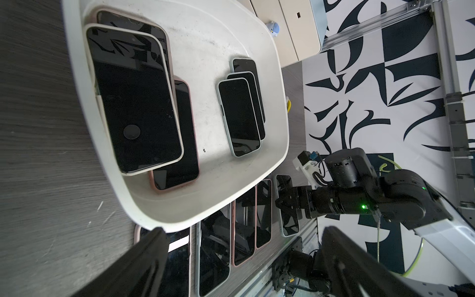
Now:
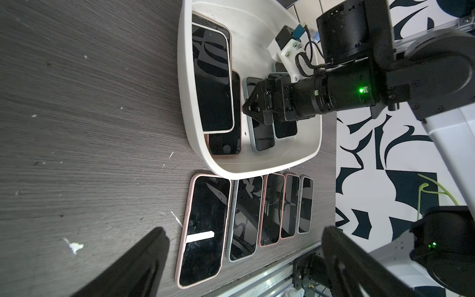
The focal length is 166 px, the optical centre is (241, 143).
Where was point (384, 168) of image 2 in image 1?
hidden
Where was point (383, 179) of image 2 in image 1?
hidden
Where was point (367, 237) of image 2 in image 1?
[338, 218]
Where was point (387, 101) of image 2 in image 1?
moved
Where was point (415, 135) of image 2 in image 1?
[374, 118]
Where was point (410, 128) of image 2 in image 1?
[369, 112]
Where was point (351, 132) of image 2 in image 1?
[318, 120]
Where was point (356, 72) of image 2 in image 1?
moved
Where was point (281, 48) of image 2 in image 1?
moved
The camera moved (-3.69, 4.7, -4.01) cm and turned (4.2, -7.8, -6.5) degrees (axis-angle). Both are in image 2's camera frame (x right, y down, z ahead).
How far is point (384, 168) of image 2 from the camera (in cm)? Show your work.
Same point in image 1: hidden, so can't triangulate
Depth ≈ 64.9 cm
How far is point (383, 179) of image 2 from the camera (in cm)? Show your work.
Same point in image 1: hidden, so can't triangulate
Depth ≈ 64.6 cm
